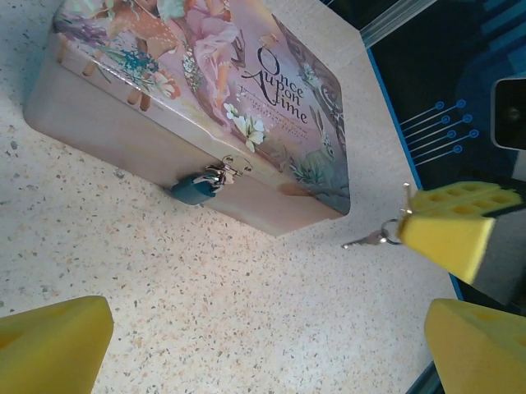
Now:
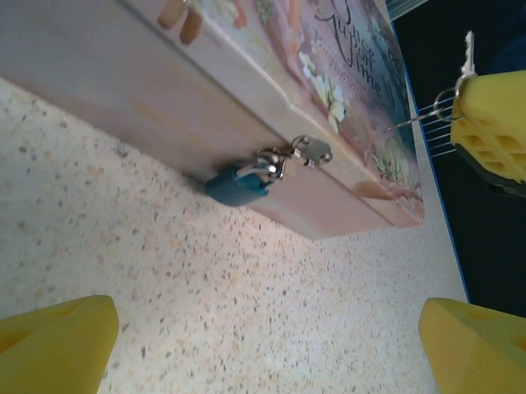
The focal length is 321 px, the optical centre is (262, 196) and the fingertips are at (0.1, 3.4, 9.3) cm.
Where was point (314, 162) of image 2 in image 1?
[241, 172]
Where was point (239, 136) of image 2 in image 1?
[191, 159]
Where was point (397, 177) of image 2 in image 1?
[317, 180]
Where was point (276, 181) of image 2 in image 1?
[221, 187]
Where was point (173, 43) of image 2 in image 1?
[137, 111]
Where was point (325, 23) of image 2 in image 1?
[252, 79]
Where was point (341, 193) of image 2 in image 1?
[272, 193]
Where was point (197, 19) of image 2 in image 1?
[147, 98]
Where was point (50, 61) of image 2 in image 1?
[73, 125]
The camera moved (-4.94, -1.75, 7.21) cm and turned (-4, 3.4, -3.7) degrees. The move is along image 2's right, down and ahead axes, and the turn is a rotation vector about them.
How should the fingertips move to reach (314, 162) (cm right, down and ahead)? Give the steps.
Match in image 1: (241, 172)
Lens distortion: small
Without the rotation = (241, 172) rotated by (4, -3.4, 3.7) degrees = (224, 147)
Disparity in x = 224 − 314 = -90 px
Pixels from centre = 224 − 262 = -38 px
Depth = (focal length × move right − pixels from centre × move ahead) / disparity = (321 × (-4.94) − (-38) × 7.21) / (-90) = (-1585.74 − (-273.98)) / (-90) = -1311.76 / (-90) = 14.6 cm
Right of the camera = (x − centre x) × depth / focal length = (314 − 262) × 14.6 / 321 = 2.4 cm
Down from the camera = (y − centre y) × depth / focal length = (162 − 196) × 14.6 / 321 = -1.5 cm
Offset = (right, down, depth) − fingertips = (2.4, -1.5, 14.6) − (0.1, 3.4, 9.3) = (2.3, -4.9, 5.3) cm
Would the fingertips close on that exact spot? no
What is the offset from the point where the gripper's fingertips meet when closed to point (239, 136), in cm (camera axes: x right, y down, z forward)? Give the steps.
Match in image 1: (191, 159)
Lens distortion: small
Without the rotation = (191, 159) rotated by (4, -3.4, 3.7) degrees = (173, 130)
Disparity in x = 173 − 239 = -66 px
Pixels from centre = 173 − 262 = -89 px
Depth = (focal length × move right − pixels from centre × move ahead) / disparity = (321 × (-4.94) − (-89) × 7.21) / (-66) = (-1585.74 − (-641.69)) / (-66) = -944.05 / (-66) = 14.3 cm
Right of the camera = (x − centre x) × depth / focal length = (239 − 262) × 14.3 / 321 = -1.0 cm
Down from the camera = (y − centre y) × depth / focal length = (136 − 196) × 14.3 / 321 = -2.7 cm
Offset = (right, down, depth) − fingertips = (-1.0, -2.7, 14.3) − (0.1, 3.4, 9.3) = (-1.1, -6.1, 5.0) cm
Would the fingertips close on that exact spot? no
